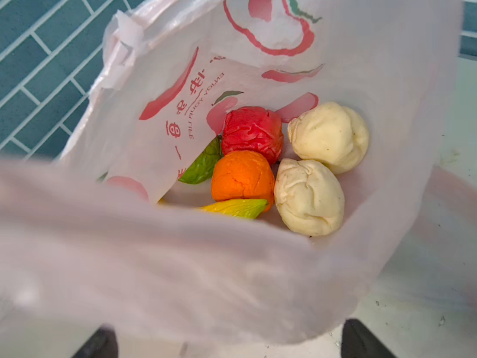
**Question:** Are the gripper fingertips closer than 0.4 m to the small orange?
**Answer:** Yes.

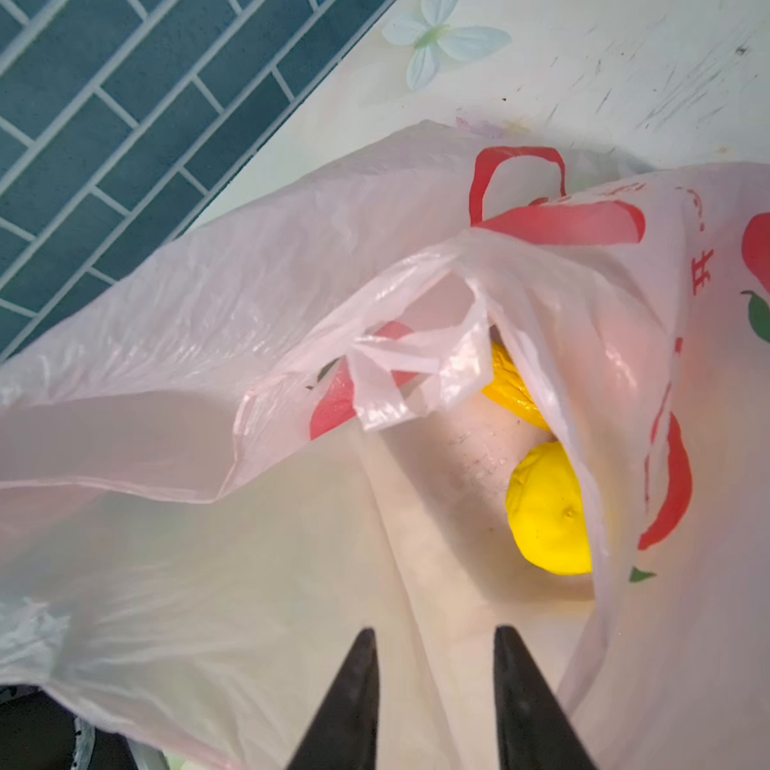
**Question:** Are the gripper fingertips closer than 0.097 m to the yellow lemon @ (542, 495)?
**Answer:** No.

